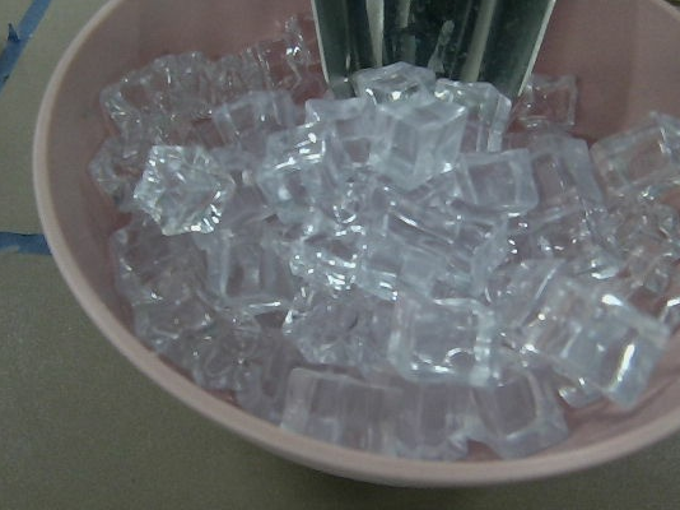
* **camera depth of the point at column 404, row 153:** 7.5 in
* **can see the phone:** nope
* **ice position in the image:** column 409, row 270
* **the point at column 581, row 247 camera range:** 7.5 in
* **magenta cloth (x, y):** no magenta cloth in this image
